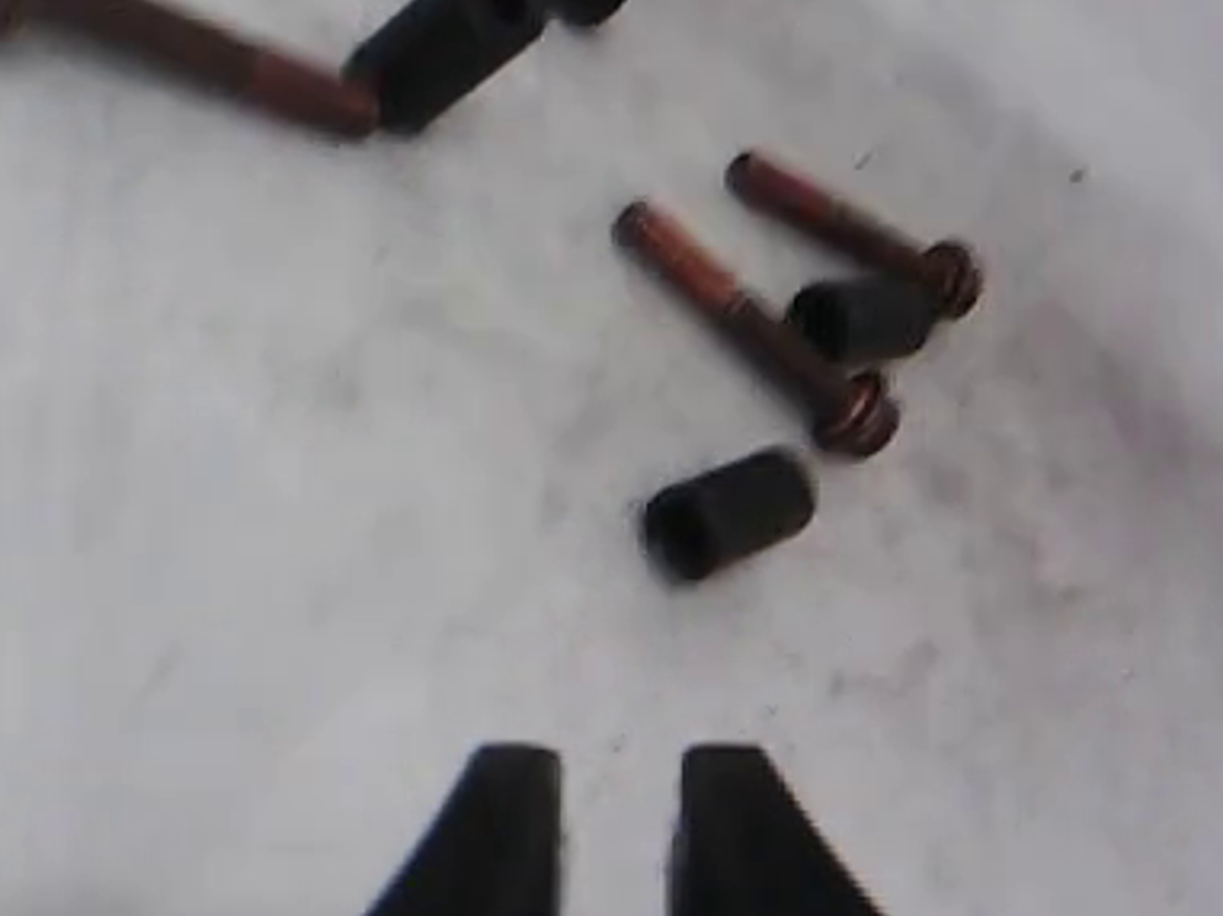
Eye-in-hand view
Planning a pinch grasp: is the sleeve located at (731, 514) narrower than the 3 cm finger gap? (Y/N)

Y.

